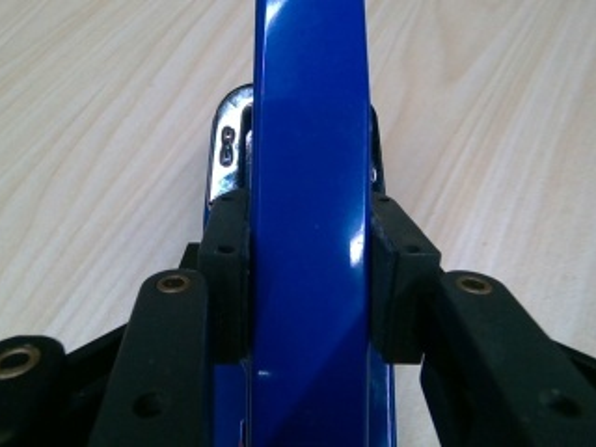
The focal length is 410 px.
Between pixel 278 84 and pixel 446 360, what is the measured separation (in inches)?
2.42

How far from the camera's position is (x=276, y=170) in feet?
0.273

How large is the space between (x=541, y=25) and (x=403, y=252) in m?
0.201

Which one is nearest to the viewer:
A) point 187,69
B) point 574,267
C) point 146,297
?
point 146,297

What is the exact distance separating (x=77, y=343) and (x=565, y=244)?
0.183m

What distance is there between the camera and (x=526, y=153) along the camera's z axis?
17.7 centimetres

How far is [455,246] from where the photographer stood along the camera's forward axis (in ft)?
0.515

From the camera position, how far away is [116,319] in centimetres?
13.9

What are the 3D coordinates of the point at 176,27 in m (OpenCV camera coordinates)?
(-0.062, -0.099, 0.200)

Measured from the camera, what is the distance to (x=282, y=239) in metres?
0.083

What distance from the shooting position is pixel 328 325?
8.2 centimetres

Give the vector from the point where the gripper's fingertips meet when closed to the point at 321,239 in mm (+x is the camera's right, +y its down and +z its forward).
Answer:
(1, 1, -29)

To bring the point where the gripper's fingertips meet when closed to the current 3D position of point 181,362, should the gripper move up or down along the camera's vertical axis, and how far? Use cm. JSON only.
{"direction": "down", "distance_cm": 1.7}

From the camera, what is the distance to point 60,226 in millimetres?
152

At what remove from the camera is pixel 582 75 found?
19.8 centimetres

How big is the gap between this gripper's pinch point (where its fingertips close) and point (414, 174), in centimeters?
7.6

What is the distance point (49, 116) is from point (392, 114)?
0.503 ft

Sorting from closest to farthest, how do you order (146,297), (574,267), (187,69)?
(146,297), (574,267), (187,69)

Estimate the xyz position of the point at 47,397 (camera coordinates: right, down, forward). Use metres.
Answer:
(-0.034, 0.023, 0.052)

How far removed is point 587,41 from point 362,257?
0.204 m

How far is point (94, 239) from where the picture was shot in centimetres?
15.1

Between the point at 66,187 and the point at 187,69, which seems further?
the point at 187,69

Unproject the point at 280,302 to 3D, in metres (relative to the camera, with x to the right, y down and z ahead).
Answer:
(-0.004, 0.016, 0.082)

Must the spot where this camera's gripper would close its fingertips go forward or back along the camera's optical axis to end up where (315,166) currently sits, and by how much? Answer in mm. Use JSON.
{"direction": "back", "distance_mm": 29}

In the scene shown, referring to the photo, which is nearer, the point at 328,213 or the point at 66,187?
the point at 328,213

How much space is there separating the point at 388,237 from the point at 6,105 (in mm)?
186

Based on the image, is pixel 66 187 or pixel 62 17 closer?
pixel 66 187
